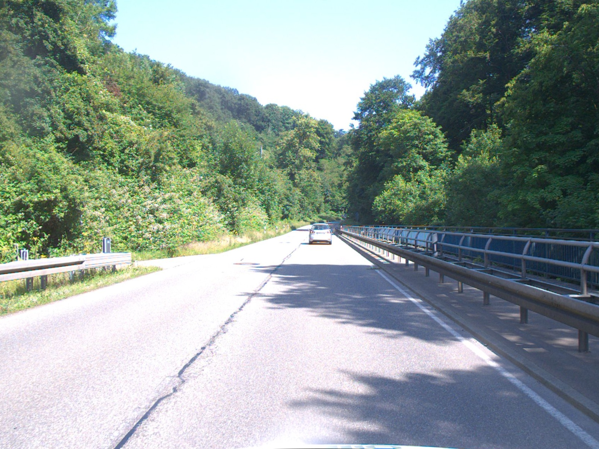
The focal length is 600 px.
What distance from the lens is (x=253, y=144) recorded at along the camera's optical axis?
46917 millimetres

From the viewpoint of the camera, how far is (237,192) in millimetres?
45447

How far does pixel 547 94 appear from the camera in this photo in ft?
118

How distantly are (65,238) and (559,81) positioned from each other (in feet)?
99.0

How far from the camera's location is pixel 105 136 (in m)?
32.1

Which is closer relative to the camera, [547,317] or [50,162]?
[547,317]

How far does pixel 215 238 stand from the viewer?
3526 centimetres

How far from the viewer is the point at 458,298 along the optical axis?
33.8 feet

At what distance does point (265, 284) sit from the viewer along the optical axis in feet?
44.7

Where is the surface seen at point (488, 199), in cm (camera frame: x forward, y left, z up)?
(4592, -1453, 182)

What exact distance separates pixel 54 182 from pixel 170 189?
42.1 ft

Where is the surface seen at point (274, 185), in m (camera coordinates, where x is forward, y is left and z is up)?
(79.84, 3.33, 4.87)

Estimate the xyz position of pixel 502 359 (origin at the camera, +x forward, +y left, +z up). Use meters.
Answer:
(6.01, -2.04, -1.30)

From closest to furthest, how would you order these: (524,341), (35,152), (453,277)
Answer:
(524,341)
(453,277)
(35,152)

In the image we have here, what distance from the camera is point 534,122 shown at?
3552 cm

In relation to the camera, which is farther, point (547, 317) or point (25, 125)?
point (25, 125)

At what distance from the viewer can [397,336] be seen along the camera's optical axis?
23.6 feet

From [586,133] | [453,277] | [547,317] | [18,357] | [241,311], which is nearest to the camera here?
[18,357]

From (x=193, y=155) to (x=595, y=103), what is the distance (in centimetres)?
2815

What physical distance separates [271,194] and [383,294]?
6824 centimetres

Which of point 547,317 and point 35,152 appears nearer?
point 547,317

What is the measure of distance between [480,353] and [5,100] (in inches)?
1001

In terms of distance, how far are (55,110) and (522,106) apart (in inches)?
1006
